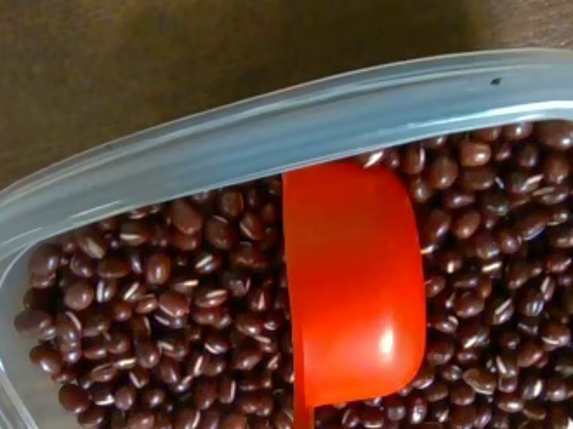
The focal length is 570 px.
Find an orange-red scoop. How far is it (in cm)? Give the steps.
Location: (351, 238)
Endpoints: (293, 314), (425, 308)
Size in the image = sqrt((425 - 293)**2 + (314 - 308)**2) = 132 px
Real size ~ 2.8 cm
Depth = focal length * real size / size in the image = 570 * 2.8 / 132 = 12.1 cm
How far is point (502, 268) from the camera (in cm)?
13.1
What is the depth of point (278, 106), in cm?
9.4
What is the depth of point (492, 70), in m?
0.086
